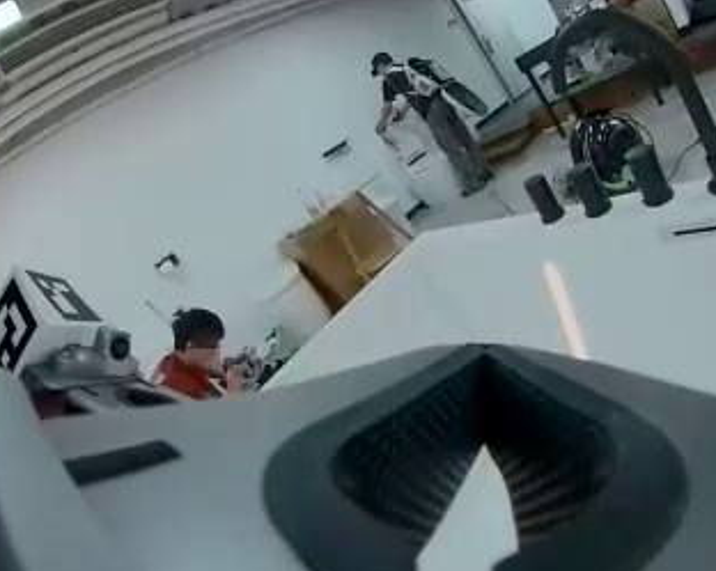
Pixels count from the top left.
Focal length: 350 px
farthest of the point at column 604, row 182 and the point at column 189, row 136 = The point at column 189, row 136.
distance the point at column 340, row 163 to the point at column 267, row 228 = 0.88 meters.
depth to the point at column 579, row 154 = 1.24 meters.
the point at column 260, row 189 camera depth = 2.97 meters.
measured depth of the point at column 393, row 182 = 3.38 meters.
